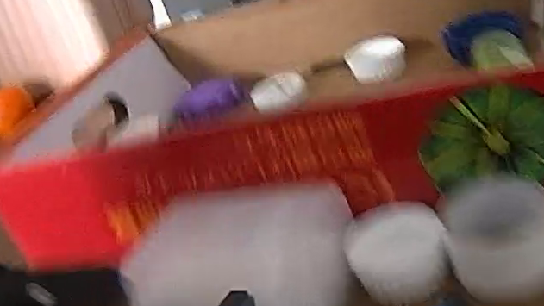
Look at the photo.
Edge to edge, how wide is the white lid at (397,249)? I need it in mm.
Maybe 38 millimeters.
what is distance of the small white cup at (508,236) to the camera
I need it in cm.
It's 21.5 centimeters away.
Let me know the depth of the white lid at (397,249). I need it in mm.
The white lid at (397,249) sits about 241 millimeters away.
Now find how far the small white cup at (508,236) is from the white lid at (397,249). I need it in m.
About 0.045 meters apart.
